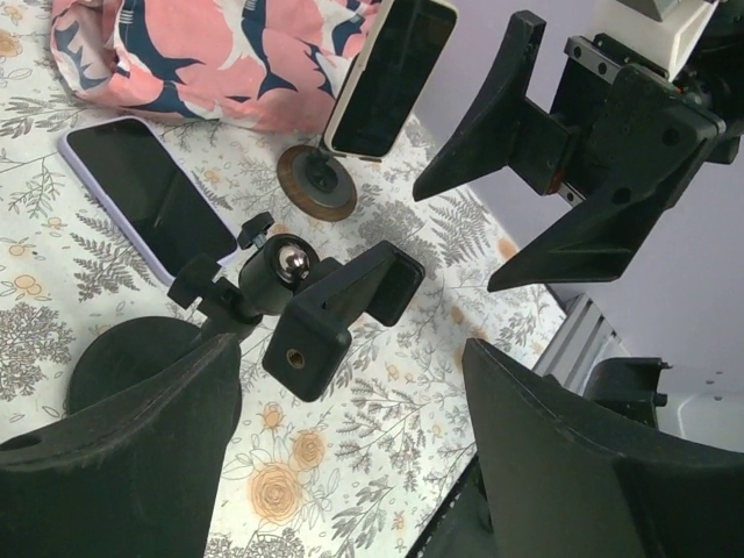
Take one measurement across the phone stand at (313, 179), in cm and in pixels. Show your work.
True span: about 9.4 cm
Edges: (285, 151), (349, 215)
Apparent span = sqrt((349 - 285)^2 + (215 - 151)^2) = 91 px
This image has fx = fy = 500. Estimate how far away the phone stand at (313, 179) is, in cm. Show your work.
Distance from the camera = focal length * true span / apparent span = 500 * 9.4 / 91 = 51.6 cm
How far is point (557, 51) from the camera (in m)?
0.65
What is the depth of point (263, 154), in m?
0.51
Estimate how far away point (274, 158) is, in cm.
51.6
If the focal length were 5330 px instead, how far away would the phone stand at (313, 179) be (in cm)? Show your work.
Distance from the camera = focal length * true span / apparent span = 5330 * 9.4 / 91 = 550.6 cm
